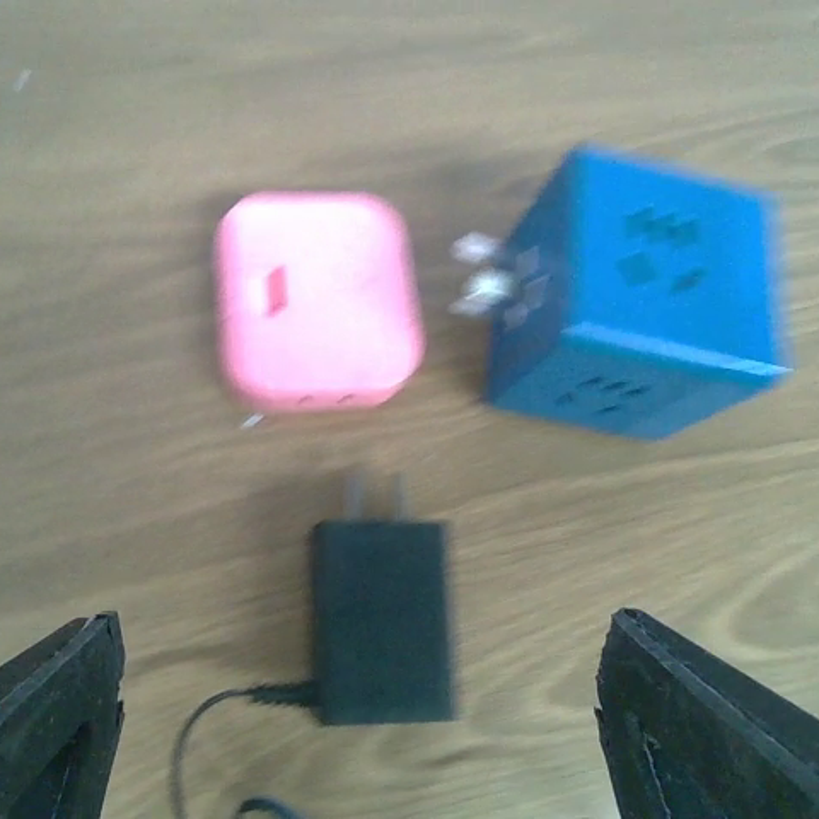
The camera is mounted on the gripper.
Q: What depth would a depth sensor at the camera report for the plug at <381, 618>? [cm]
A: about 16.3cm
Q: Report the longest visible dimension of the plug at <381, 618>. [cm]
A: about 4.8cm
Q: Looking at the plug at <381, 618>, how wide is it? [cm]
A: about 3.4cm
